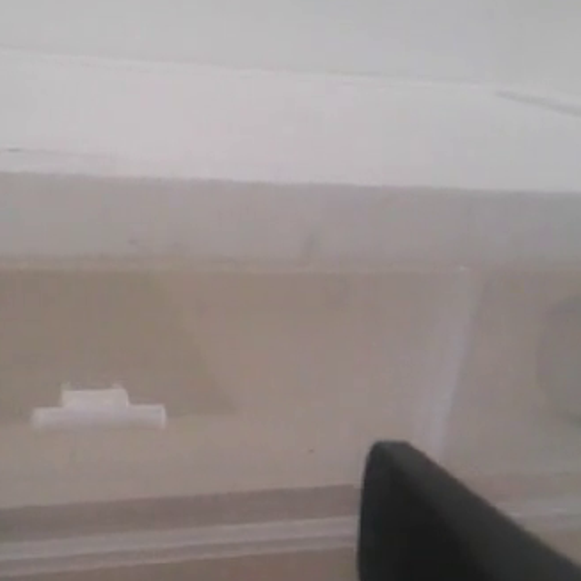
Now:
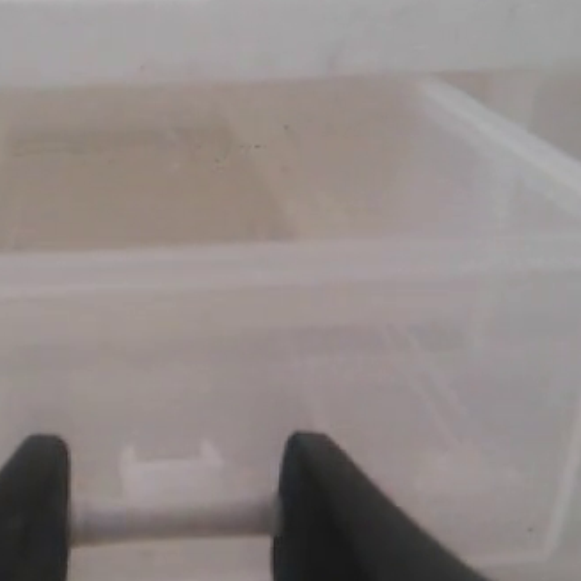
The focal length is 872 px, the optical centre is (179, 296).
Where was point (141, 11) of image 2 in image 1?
[136, 191]
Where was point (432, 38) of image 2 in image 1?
[400, 232]
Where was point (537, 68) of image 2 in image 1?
[487, 264]
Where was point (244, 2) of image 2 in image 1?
[234, 189]
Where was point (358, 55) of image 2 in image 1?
[333, 244]
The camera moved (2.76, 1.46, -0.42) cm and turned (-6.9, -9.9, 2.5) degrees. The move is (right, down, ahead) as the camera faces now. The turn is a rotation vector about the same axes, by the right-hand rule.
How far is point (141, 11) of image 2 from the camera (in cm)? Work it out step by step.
Same point in image 1: (136, 191)
Lens distortion: small
Corrected for the turn = (136, 191) rotated by (6.9, 9.9, -2.5) degrees = (281, 80)
Parallax in x = 281 - 141 = 140 px
Pixels from centre = 281 - 179 = 102 px
Depth = (focal length * move right - pixels from centre * move ahead) / parallax = (872 * 2.76 - 102 * (-0.42)) / 140 = (2406.72 - (-42.84)) / 140 = 2449.56 / 140 = 17.5 cm
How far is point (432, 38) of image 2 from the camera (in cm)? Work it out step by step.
Same point in image 1: (400, 232)
Lens distortion: small
Corrected for the turn = (400, 232) rotated by (6.9, 9.9, -2.5) degrees = (569, 103)
Parallax in x = 569 - 432 = 137 px
Pixels from centre = 569 - 179 = 390 px
Depth = (focal length * move right - pixels from centre * move ahead) / parallax = (872 * 2.76 - 390 * (-0.42)) / 137 = (2406.72 - (-163.8)) / 137 = 2570.52 / 137 = 18.8 cm
